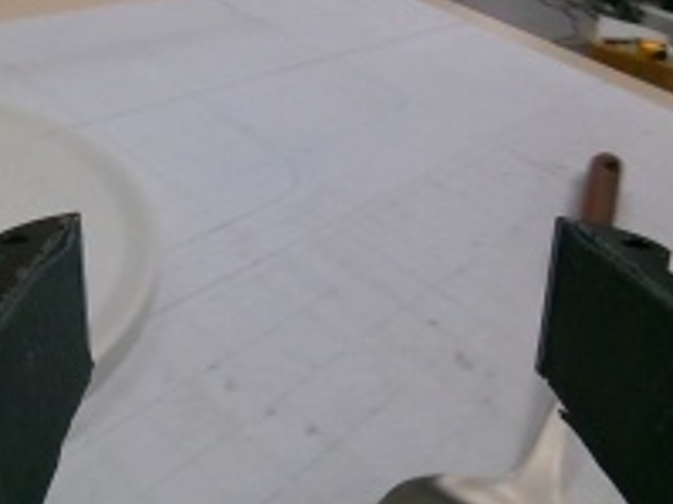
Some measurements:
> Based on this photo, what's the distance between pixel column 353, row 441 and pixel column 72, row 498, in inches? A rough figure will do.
4 in
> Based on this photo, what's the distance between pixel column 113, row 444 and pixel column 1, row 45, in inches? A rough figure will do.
11 in
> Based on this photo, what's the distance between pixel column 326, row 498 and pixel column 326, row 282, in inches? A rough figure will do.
4 in
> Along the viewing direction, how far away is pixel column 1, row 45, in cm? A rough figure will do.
40 cm
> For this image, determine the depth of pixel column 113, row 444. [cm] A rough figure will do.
21 cm
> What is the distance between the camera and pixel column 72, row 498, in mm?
197 mm
